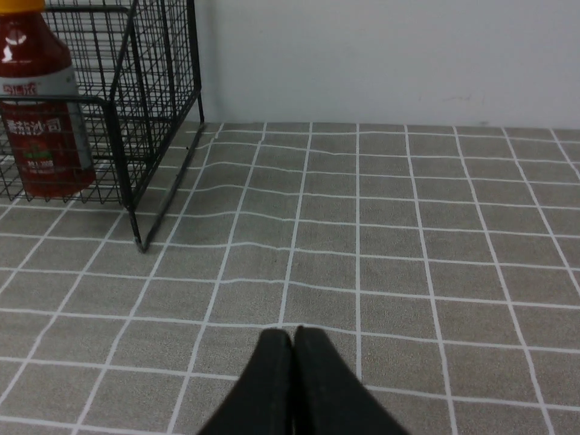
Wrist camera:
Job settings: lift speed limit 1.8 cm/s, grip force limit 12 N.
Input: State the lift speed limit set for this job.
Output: The lift speed limit is 1.8 cm/s.
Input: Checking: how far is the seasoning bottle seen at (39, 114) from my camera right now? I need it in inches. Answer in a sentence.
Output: It's about 14.7 inches away.
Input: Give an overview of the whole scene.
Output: A tiled surface with pale grout lines stretches back to a plain light wall. A wire container holding a bottle stands at the left, and the dark tips of the gripper show at the bottom centre. Most of the surface is empty.
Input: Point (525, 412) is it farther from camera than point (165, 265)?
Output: no
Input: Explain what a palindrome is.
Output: A palindrome is a word or phrase that reads the same forwards and backwards, such as "level".
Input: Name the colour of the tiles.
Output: Greyish brown
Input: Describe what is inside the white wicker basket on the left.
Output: The basket is black wire mesh rather than white wicker, and it has a red bottle with a pale label in it.
